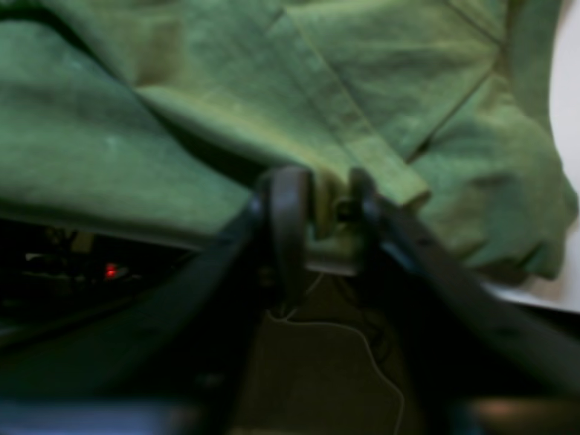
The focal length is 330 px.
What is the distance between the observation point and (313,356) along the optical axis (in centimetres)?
84.0

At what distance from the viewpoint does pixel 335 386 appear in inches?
32.81

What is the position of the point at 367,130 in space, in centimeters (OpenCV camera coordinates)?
(3.2, -3.6, 13.3)

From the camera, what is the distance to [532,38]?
14.7cm

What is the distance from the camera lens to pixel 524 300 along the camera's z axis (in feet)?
0.448

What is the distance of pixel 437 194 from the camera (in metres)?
0.128

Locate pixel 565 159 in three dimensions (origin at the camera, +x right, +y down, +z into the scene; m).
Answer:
(0.134, -0.029, 0.147)

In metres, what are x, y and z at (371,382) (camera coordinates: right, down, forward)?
(0.210, 0.423, 0.832)

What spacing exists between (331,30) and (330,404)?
0.894 metres

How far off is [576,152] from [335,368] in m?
0.806

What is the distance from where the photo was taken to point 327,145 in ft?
0.439

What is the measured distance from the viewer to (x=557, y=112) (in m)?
0.148

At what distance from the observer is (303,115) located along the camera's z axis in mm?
135

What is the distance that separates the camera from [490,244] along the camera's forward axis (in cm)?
12.7

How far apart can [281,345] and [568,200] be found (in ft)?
2.595

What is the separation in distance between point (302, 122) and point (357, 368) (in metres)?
0.837
